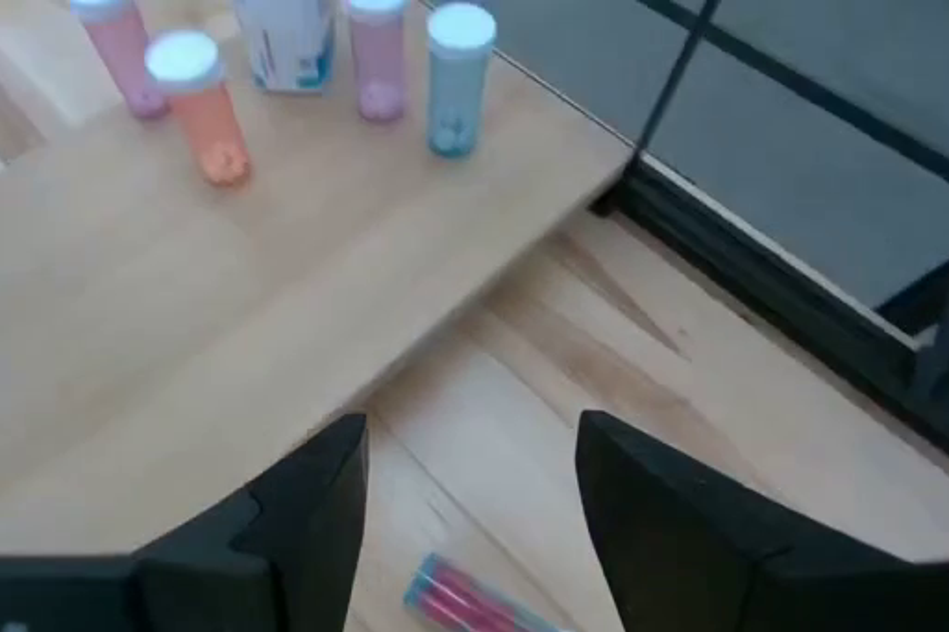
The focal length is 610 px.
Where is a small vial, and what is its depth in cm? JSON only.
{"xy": [454, 126], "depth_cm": 26.9}
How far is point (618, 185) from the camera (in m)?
0.312
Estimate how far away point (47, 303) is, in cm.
24.5
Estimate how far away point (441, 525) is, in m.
0.252
